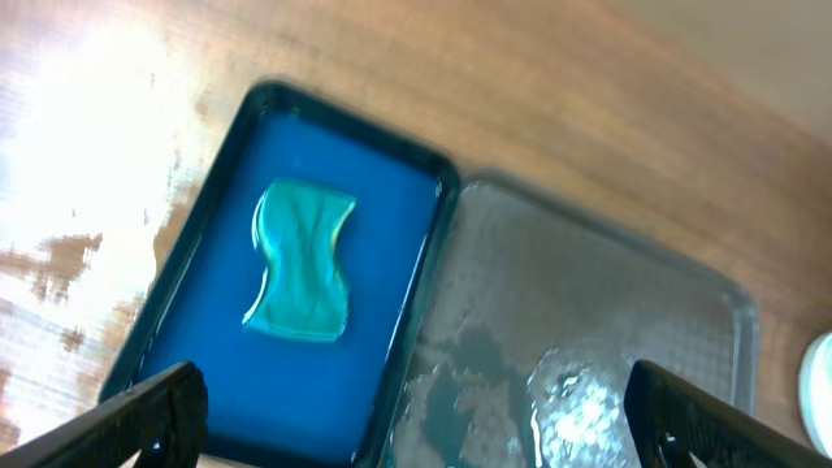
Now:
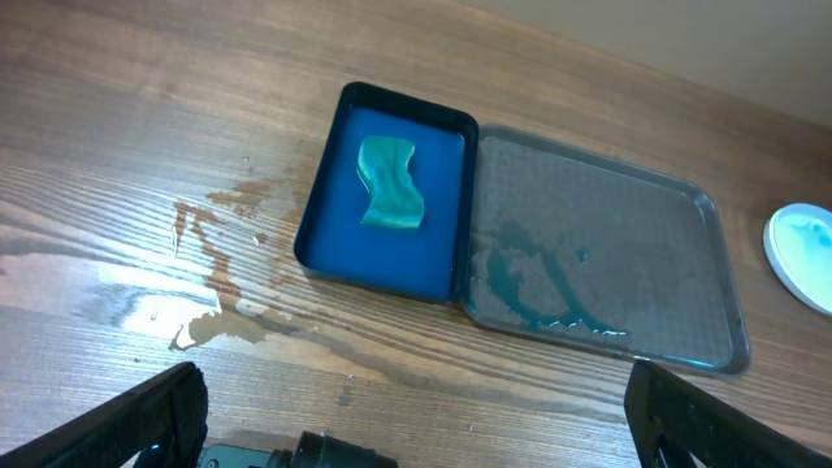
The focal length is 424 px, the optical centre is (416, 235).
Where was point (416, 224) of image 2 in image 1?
[330, 339]
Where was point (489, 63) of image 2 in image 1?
[509, 51]
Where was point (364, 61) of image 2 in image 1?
[312, 24]
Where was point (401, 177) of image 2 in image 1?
[318, 260]
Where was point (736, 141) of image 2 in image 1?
[809, 215]
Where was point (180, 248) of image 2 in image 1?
out of view
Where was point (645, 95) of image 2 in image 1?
[713, 132]
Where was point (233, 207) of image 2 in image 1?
[31, 281]
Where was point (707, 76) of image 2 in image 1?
[804, 113]
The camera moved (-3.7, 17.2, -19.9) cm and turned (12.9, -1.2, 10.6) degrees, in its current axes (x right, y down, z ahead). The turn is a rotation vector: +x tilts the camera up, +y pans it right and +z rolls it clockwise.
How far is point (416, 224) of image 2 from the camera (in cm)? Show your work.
Match in image 1: (330, 339)
Lens distortion: small
With the camera's turn undone = (330, 339) rotated by (-12.9, 1.2, -10.6) degrees = (364, 462)
Shift in y = 462 - 224 = 238 px
Pixels from centre = 462 - 235 = 227 px
Depth = (focal length * move down - pixels from centre * move ahead) / shift = (424 * 17.2 - 227 * (-19.9)) / 238 = (7292.8 - (-4517.3)) / 238 = 11810.1 / 238 = 49.6 cm
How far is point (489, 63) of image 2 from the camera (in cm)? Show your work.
Match in image 1: (509, 51)
Lens distortion: small
With the camera's turn undone = (509, 51) rotated by (-12.9, 1.2, -10.6) degrees = (487, 142)
Shift in y = 142 - 63 = 79 px
Pixels from centre = 142 - 235 = -93 px
Depth = (focal length * move down - pixels from centre * move ahead) / shift = (424 * 17.2 - (-93) * (-19.9)) / 79 = (7292.8 - 1850.7) / 79 = 5442.1 / 79 = 68.9 cm
